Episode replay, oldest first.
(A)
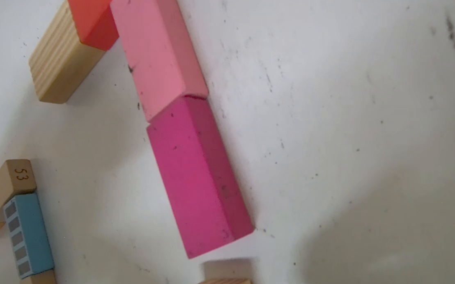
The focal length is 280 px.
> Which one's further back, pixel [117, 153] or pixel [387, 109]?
Pixel [117, 153]
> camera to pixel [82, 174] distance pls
0.203 metres
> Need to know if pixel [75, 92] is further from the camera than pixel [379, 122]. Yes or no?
Yes
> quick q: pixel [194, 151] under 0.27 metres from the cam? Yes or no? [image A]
Yes
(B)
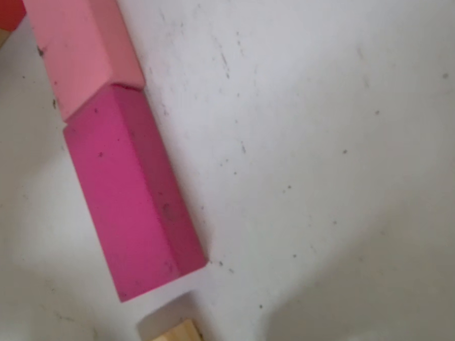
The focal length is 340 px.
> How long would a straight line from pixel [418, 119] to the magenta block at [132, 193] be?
0.081 metres
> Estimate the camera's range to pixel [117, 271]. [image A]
0.180 metres
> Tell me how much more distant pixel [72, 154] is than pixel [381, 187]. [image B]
0.033 metres
